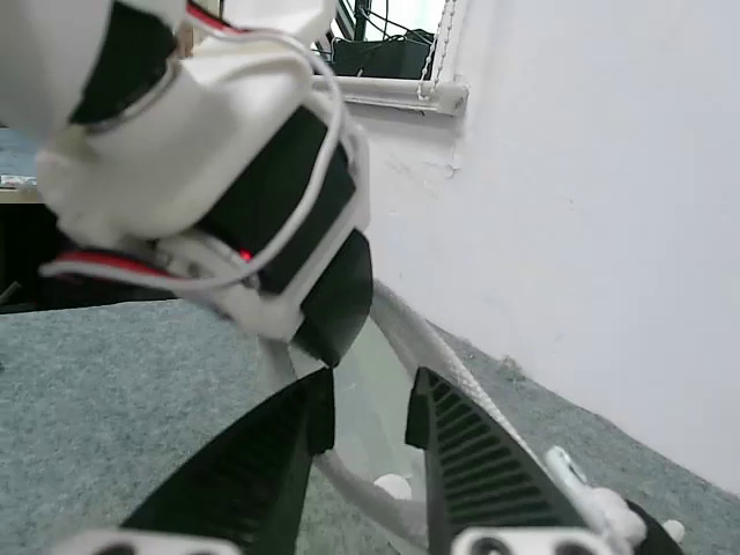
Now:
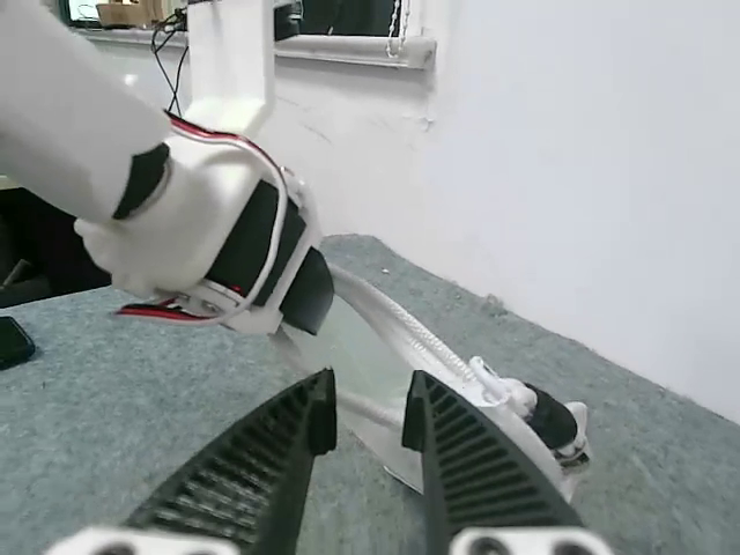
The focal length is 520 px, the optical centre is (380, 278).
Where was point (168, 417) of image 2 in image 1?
[131, 459]
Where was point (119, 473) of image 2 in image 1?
[63, 520]
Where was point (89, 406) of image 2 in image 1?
[43, 435]
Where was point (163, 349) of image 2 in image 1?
[140, 380]
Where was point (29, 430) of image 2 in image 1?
out of view
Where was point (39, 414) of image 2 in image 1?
out of view
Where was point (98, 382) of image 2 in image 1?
[59, 409]
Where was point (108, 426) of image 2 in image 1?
[60, 461]
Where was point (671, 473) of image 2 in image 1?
out of view
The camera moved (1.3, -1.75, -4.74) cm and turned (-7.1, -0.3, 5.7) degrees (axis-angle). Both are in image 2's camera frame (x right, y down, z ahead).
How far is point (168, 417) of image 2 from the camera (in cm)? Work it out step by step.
In image 1: (131, 459)
Lens distortion: small
With the camera's turn undone = (131, 459) rotated by (7.1, 0.3, -5.7) degrees = (159, 412)
Shift in x = 159 − 168 = -9 px, too small to triangulate
Depth ≈ 42.4 cm
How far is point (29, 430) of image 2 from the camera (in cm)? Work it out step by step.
In image 1: out of view, so can't triangulate
Depth ≈ 39.5 cm
